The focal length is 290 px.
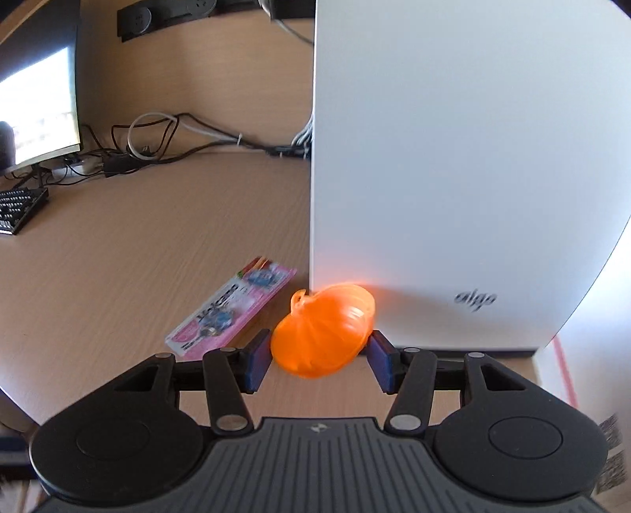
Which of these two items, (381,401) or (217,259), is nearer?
(381,401)

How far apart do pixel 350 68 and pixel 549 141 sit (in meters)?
0.12

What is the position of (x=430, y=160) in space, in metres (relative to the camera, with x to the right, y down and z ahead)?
(0.057, -0.057, 0.135)

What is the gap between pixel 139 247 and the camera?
13.71 inches

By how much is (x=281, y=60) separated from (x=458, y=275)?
0.49 meters

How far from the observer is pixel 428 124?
12.2 centimetres

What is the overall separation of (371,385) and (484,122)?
0.659 feet

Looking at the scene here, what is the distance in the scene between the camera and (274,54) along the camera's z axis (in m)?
0.42

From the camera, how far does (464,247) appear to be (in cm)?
17.0

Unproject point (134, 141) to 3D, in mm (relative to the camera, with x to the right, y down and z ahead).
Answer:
(-443, -314, 547)

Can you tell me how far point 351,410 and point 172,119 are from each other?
64.2cm

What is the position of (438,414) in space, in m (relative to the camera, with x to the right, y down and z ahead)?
(0.091, 0.108, 0.190)

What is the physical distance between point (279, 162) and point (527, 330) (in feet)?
1.68

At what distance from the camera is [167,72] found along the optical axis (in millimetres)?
442

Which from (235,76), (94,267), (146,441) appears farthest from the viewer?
(235,76)

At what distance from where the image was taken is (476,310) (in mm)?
208

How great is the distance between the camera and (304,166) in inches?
21.26

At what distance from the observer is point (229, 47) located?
41.3 centimetres

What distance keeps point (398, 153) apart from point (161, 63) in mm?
601

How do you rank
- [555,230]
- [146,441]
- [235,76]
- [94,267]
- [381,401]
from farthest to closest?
[235,76], [94,267], [381,401], [555,230], [146,441]

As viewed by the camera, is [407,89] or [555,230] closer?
[407,89]

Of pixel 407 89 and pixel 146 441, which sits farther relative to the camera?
pixel 407 89

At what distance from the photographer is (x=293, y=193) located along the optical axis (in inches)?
17.76
